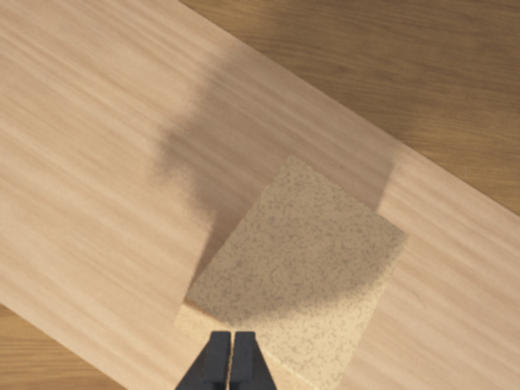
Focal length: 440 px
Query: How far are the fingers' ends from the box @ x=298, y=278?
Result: 59 mm
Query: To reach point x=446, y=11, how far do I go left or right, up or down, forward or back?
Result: 180 mm to the right, then 139 mm up, then 332 mm forward
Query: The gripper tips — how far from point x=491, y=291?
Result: 223 mm
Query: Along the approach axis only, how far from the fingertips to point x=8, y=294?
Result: 79 mm
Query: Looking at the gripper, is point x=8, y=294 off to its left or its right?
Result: left
